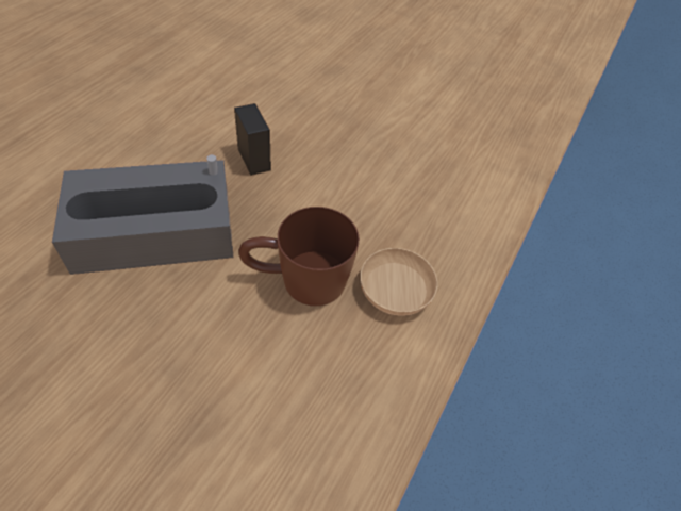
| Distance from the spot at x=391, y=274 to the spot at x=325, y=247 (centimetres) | 7 |
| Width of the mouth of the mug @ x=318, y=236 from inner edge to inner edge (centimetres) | 7 |
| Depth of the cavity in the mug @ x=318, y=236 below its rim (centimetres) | 6 |
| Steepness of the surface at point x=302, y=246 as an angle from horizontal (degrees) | 83 |
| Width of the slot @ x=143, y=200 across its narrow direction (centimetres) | 3 |
